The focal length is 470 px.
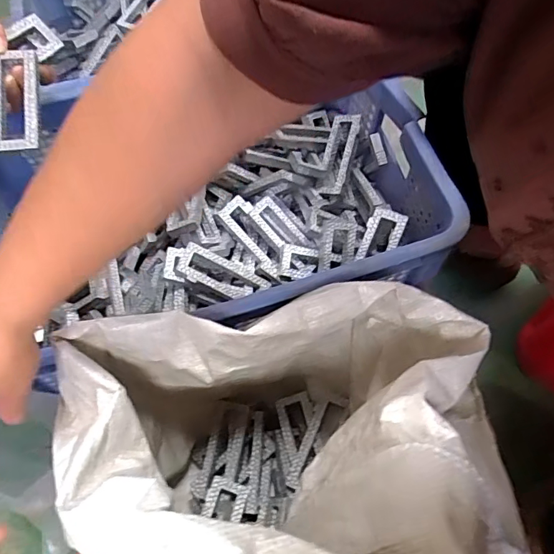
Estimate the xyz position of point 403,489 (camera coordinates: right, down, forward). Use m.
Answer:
(0.071, 0.120, 0.269)

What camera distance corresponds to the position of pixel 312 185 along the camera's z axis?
2.084ft

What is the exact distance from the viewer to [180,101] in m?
0.245

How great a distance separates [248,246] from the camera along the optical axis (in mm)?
605

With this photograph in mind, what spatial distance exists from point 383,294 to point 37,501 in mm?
354

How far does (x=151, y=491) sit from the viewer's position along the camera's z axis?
0.294 m

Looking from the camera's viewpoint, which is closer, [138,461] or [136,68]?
[136,68]

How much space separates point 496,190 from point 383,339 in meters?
0.234

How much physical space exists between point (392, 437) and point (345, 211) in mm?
418

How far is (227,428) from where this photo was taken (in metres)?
0.571

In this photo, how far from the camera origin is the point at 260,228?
0.609 meters

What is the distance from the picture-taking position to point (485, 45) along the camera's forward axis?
214 millimetres

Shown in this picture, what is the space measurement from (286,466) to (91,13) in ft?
2.532

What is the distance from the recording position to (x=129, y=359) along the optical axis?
0.414 m

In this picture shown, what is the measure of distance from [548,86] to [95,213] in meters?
0.235

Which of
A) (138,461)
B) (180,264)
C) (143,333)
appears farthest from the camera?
(180,264)

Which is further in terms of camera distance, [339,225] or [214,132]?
[339,225]

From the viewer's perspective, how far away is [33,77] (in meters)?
0.433

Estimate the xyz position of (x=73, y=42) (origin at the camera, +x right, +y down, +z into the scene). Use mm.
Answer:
(-302, -347, 683)

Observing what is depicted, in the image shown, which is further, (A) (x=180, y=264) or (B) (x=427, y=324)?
(A) (x=180, y=264)

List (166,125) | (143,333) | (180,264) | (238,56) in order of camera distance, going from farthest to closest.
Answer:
(180,264) → (143,333) → (166,125) → (238,56)

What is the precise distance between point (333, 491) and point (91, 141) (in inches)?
11.16

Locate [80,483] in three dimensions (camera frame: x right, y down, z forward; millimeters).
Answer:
(-136, 143, 321)
